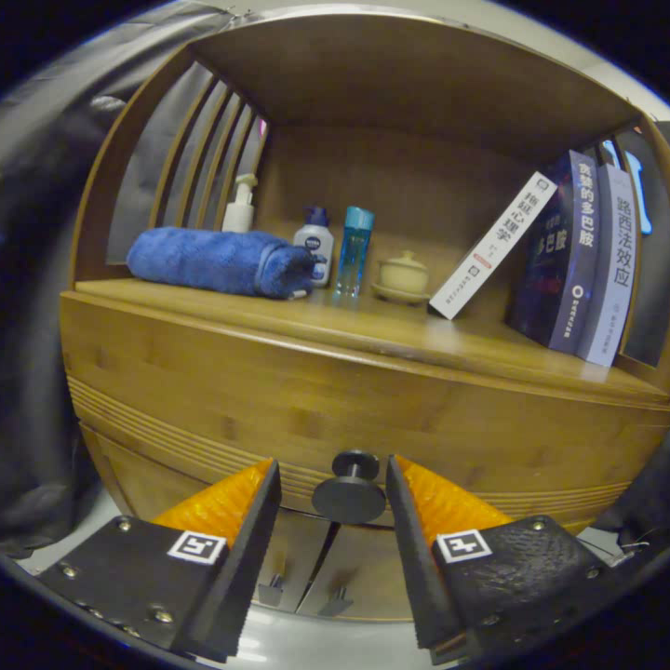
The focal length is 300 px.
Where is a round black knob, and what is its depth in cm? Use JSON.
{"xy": [349, 489], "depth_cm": 12.3}
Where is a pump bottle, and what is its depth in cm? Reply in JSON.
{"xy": [240, 207], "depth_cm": 39.0}
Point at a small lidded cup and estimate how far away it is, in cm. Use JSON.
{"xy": [404, 274], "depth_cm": 37.5}
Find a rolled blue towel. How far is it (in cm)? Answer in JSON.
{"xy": [221, 262], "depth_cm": 22.1}
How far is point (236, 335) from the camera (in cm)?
15.8
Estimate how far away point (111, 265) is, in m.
0.221
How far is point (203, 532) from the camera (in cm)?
7.3
